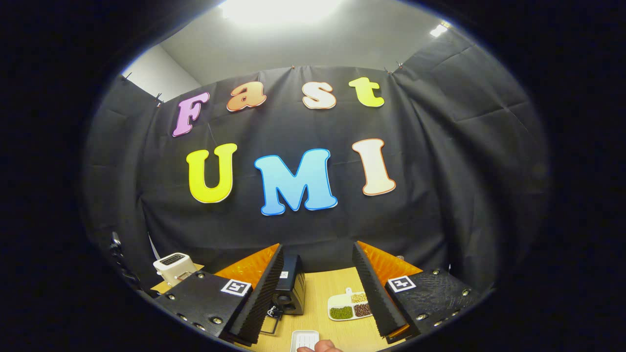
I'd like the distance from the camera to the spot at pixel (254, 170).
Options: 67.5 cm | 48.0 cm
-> 67.5 cm
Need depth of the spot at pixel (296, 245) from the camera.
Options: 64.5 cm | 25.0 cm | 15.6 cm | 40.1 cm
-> 64.5 cm
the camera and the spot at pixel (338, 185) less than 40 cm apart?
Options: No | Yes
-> No
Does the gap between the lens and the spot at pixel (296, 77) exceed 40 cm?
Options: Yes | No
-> Yes
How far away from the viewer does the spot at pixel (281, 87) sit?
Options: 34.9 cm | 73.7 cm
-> 73.7 cm
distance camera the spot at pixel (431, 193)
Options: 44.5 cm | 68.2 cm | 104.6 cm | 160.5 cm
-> 68.2 cm
